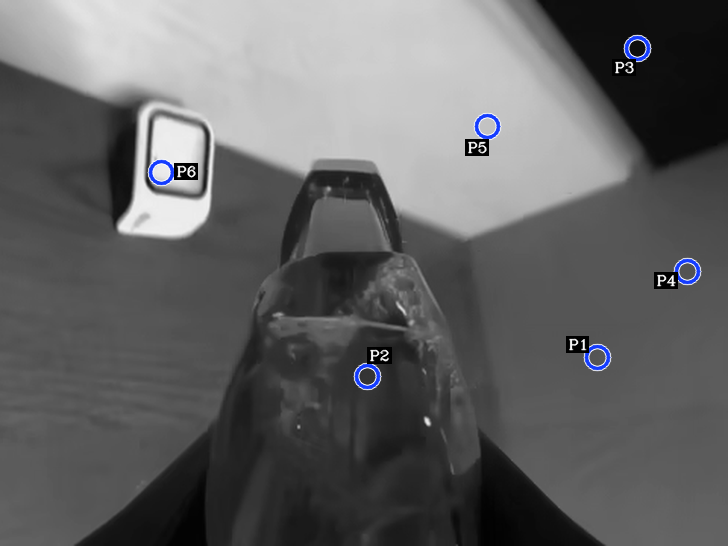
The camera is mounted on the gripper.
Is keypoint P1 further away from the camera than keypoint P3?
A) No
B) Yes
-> B
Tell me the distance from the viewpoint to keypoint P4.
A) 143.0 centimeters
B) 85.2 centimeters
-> B
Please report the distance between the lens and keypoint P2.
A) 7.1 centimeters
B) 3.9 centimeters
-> A
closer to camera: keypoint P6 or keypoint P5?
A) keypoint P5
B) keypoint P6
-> B
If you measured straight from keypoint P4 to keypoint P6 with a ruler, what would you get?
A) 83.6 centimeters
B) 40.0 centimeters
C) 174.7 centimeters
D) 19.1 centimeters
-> A
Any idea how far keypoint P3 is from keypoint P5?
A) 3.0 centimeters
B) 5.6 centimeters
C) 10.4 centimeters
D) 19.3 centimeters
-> D
